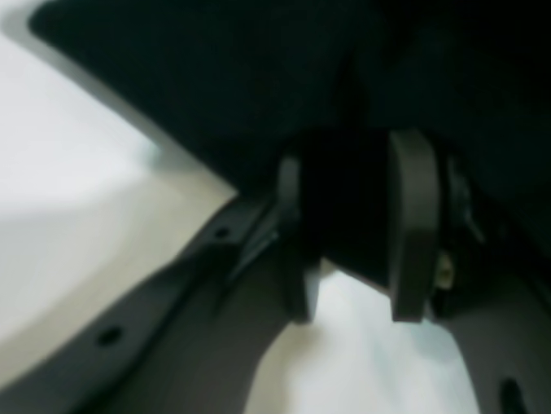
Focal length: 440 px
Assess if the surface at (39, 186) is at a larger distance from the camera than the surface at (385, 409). Nope
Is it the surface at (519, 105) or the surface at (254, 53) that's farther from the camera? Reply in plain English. The surface at (519, 105) is the more distant one.
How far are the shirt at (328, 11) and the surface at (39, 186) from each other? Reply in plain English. Close to 8.2 cm.
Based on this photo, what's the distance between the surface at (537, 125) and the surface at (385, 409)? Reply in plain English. Straight line: 10.7 cm.
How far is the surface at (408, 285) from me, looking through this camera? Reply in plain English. It's roughly 9.0 cm from the lens.
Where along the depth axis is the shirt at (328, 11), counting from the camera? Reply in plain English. Around 12.2 cm.
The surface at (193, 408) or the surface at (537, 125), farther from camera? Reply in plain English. The surface at (537, 125) is further away.
